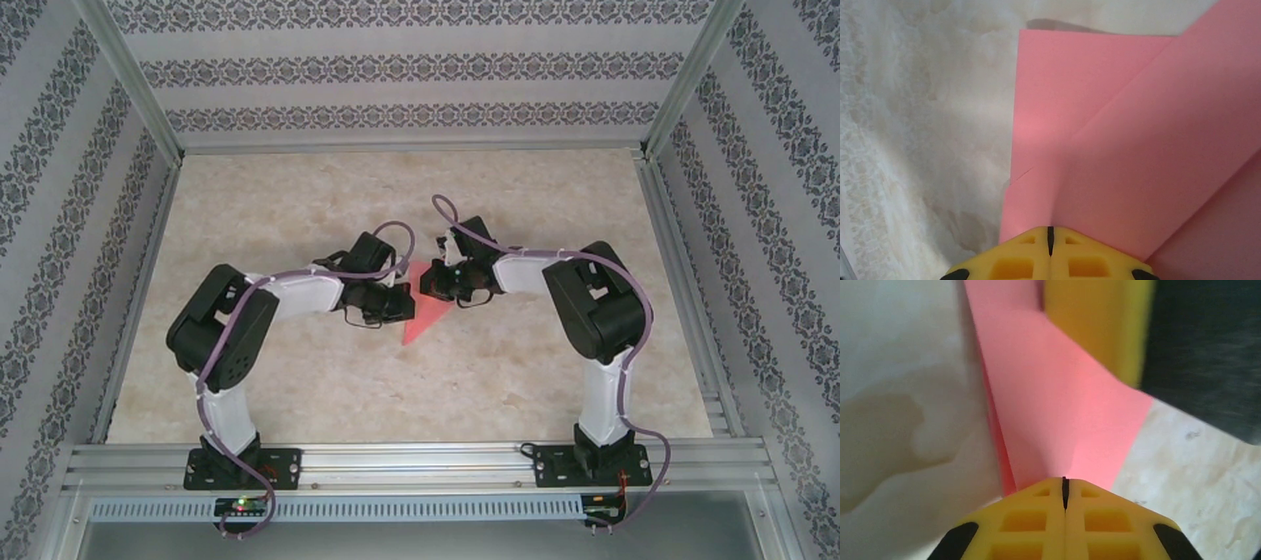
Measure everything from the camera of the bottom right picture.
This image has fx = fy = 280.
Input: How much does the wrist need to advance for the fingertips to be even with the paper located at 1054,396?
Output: 2.1 centimetres
